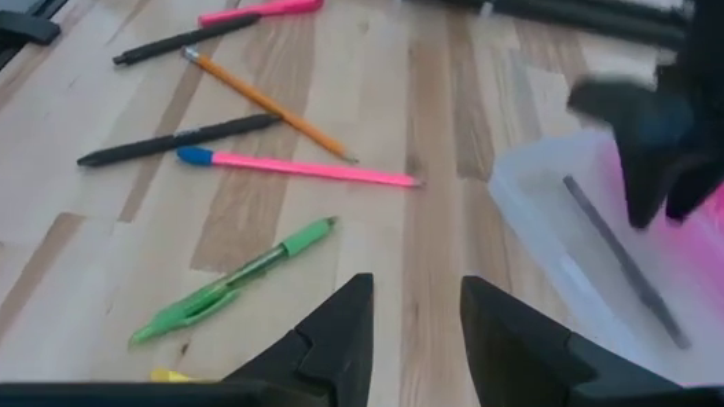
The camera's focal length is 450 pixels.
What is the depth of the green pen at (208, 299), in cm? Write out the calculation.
Physical size ≈ 13.4 cm
Opposite edges: (133, 343), (333, 227)
Size in pixels = √((333 − 133)² + (343 − 227)²) = 231 px
Distance = focal length × physical size ÷ size in pixels = 450 × 13.4 ÷ 231 = 26.1 cm
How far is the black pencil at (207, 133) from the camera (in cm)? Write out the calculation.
Physical size ≈ 14.3 cm
Opposite edges: (77, 163), (279, 117)
Size in pixels = √((279 − 77)² + (163 − 117)²) = 207 px
Distance = focal length × physical size ÷ size in pixels = 450 × 14.3 ÷ 207 = 31.1 cm
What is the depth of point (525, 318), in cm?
8.1
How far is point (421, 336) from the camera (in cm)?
27.5
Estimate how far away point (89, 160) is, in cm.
29.9
